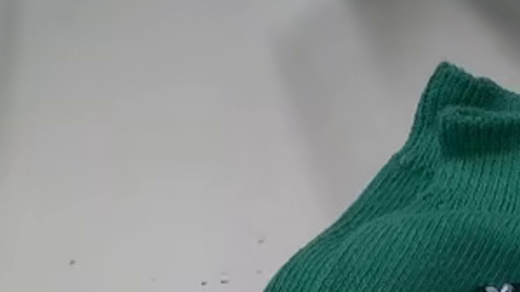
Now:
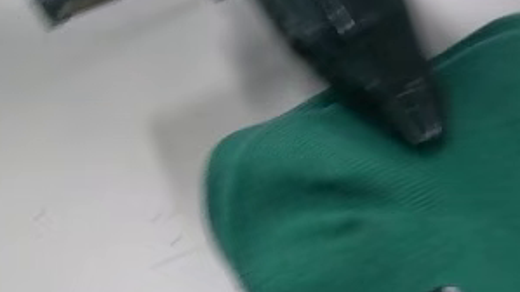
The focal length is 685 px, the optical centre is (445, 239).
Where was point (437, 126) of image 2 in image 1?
moved
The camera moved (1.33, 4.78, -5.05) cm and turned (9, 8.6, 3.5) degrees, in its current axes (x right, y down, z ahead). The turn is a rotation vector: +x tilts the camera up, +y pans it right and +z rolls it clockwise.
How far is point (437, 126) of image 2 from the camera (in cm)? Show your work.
Same point in image 1: it moved, so can't triangulate
Estimated depth: about 16.2 cm
